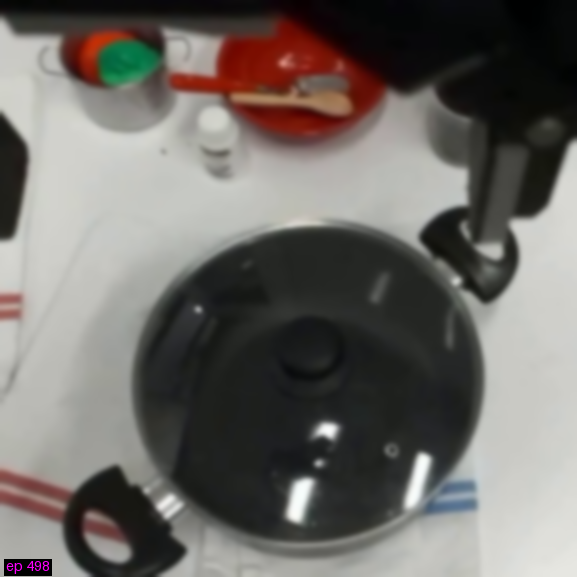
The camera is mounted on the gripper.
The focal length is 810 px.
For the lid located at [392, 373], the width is 242 mm.
